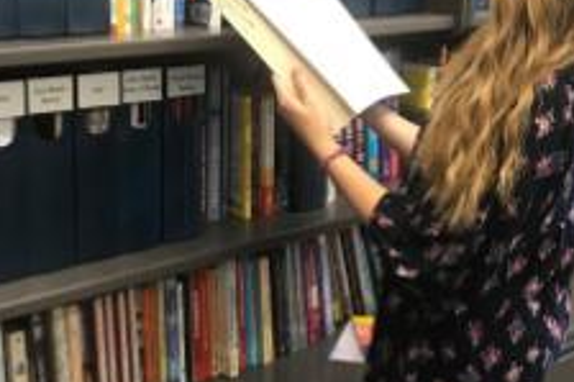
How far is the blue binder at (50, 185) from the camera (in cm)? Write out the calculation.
Edges: (44, 117), (48, 273)
Physical size ≈ 22.7 cm
Apparent size = sqrt((48 - 44)^2 + (273 - 117)^2) = 156 px
Focal length ≈ 1080 px
Distance from the camera = focal length * physical size / apparent size = 1080 * 22.7 / 156 = 157.2 cm
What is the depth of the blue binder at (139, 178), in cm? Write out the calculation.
Edges: (141, 105), (141, 249)
Physical size ≈ 22.5 cm
Apparent size = 249 - 105 = 144 px
Distance from the camera = focal length * physical size / apparent size = 1080 * 22.5 / 144 = 168.8 cm
